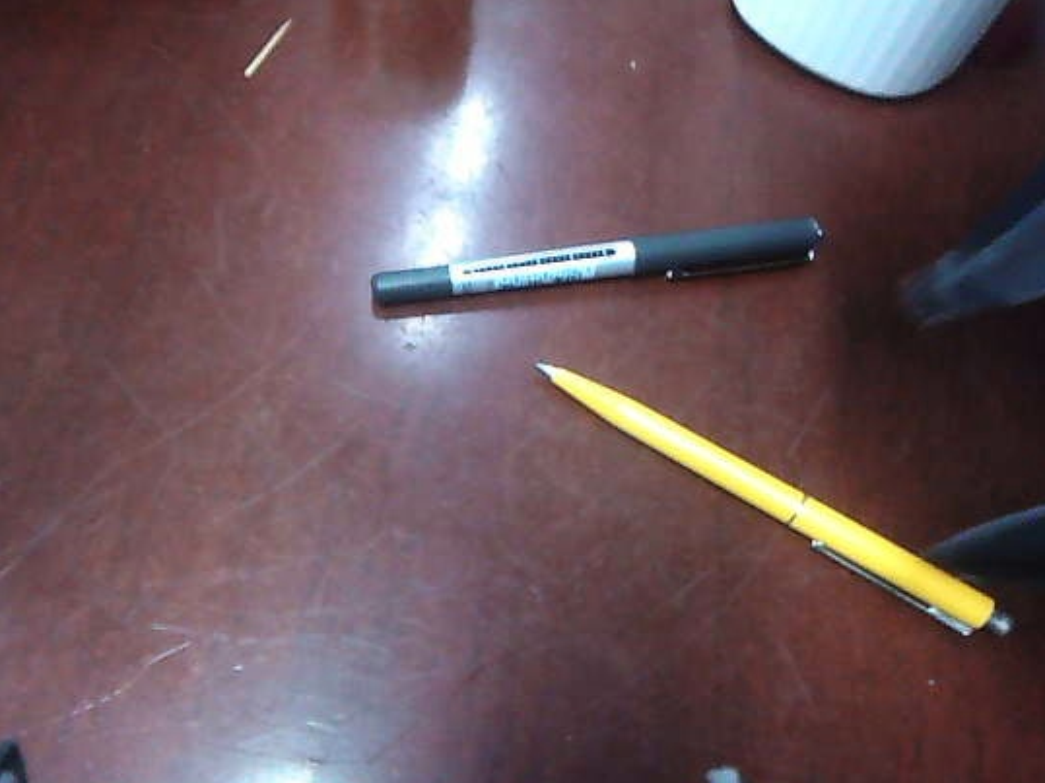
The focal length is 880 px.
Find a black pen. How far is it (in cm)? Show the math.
Pixel: (766, 245)
Edge pixels: (374, 290), (821, 238)
Span in the image = sqrt((821 - 374)^2 + (290 - 238)^2) = 450 px
True span ≈ 13.4 cm
Distance from the camera = focal length * true span / span in the image = 880 * 13.4 / 450 = 26.2 cm
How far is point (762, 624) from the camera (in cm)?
22.5
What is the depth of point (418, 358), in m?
0.258
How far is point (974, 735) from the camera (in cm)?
21.4
